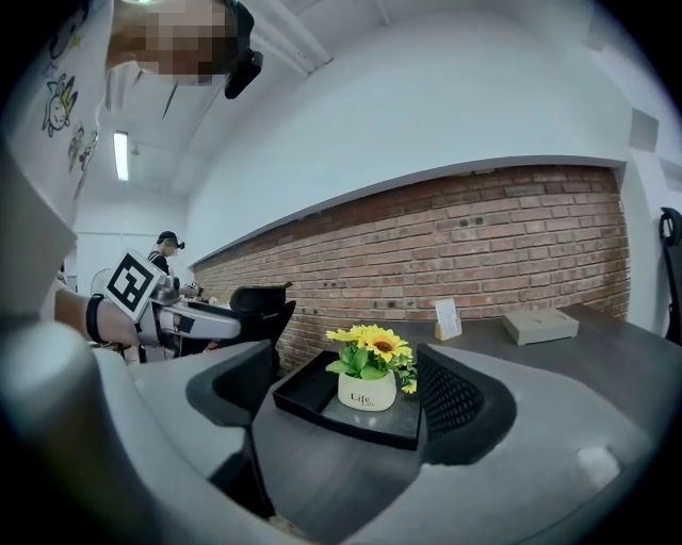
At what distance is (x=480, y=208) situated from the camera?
0.56 meters

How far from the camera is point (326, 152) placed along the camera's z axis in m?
0.79

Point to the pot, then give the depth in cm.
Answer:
(369, 390), 26.1 cm

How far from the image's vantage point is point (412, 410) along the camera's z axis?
0.787ft

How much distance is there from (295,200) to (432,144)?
0.77 meters

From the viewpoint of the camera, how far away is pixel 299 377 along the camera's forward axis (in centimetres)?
36.9

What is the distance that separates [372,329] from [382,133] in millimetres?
850

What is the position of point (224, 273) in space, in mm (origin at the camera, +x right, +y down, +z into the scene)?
(-1493, 58, 1798)

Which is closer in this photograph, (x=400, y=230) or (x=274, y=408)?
(x=274, y=408)

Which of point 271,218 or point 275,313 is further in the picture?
point 271,218

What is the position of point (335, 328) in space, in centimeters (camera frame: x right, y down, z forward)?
(-3.9, 37.3, 96.6)

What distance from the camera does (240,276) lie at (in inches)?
61.20

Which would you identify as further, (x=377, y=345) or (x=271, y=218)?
(x=271, y=218)

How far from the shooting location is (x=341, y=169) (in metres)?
0.75

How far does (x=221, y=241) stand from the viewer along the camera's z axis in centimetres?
151.6

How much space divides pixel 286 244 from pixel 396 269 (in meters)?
0.81

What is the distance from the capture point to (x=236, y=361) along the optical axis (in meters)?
0.06

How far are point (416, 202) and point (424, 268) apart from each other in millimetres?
320
